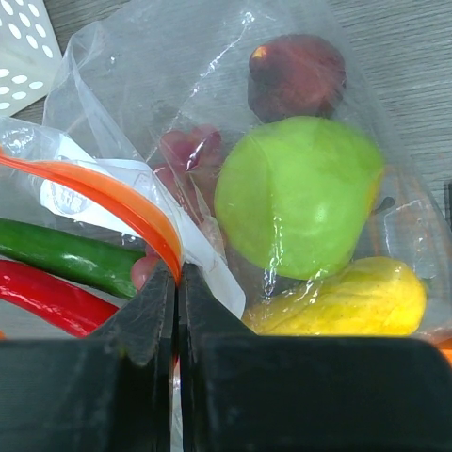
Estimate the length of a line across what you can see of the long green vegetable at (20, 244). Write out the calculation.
Physical span ≈ 1.7 cm
Endpoints: (16, 260), (27, 223)
Span in pixels = √((27 - 16)² + (260 - 223)²) = 39 px
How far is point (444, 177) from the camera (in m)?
0.215
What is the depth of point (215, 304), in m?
0.102
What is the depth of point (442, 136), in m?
0.214
